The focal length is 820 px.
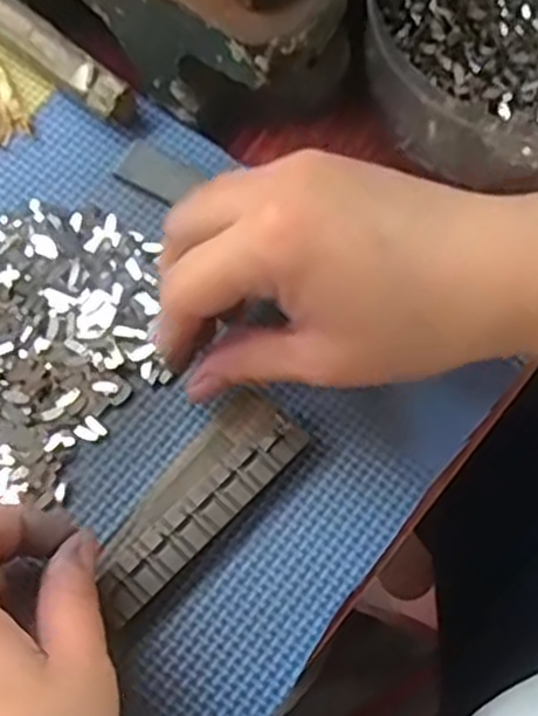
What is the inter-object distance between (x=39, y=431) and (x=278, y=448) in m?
0.091

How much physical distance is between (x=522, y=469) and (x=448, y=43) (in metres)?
0.217

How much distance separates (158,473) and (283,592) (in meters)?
0.066

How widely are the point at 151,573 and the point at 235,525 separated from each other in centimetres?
3.6

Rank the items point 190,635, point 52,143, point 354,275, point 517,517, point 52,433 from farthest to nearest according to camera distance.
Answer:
1. point 517,517
2. point 52,143
3. point 52,433
4. point 190,635
5. point 354,275

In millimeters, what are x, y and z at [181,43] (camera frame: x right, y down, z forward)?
(-33, -115, 343)

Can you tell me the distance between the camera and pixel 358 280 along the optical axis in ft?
0.826

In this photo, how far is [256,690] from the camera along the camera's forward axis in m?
0.274

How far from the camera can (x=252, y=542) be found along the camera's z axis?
0.974ft

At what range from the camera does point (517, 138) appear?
364 mm

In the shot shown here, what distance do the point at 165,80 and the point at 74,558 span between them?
8.14 inches

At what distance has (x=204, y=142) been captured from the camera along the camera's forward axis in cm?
37.9

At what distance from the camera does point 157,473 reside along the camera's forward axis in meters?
0.311

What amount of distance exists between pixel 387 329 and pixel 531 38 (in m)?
0.194

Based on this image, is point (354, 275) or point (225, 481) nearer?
point (354, 275)

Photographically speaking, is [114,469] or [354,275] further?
[114,469]

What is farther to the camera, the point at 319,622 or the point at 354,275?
the point at 319,622

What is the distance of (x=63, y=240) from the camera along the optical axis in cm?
34.7

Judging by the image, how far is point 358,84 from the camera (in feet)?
1.287

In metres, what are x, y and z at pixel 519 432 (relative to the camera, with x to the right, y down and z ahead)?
(0.139, 0.044, 0.459)

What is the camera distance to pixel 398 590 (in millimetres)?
844

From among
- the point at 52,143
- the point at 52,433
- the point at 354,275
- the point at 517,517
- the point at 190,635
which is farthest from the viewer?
the point at 517,517

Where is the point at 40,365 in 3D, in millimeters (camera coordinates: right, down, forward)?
(-88, 5, 320)
